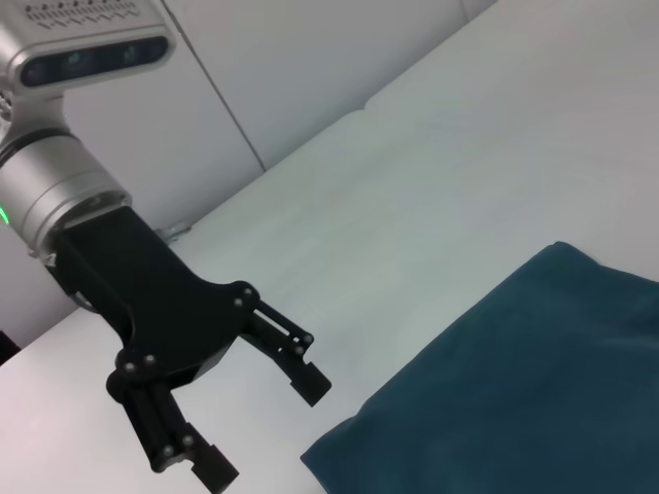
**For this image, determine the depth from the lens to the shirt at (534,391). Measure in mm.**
Along the camera's viewing axis, the shirt at (534,391) is 385 millimeters out.

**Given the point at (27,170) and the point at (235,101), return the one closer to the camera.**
Between the point at (235,101) and the point at (27,170), the nearer to the camera turns out to be the point at (27,170).

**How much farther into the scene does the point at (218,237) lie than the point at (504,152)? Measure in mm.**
The additional distance from the camera to the point at (218,237), beyond the point at (504,152), is 153 millimeters.

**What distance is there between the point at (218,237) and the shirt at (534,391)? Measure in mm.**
The point at (218,237) and the shirt at (534,391) are 471 millimeters apart.

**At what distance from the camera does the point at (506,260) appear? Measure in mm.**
The range from the camera to the point at (506,260) is 487 millimeters.

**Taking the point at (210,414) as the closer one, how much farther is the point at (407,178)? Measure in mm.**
Relative to the camera, the point at (407,178) is deeper than the point at (210,414) by 145 millimeters.

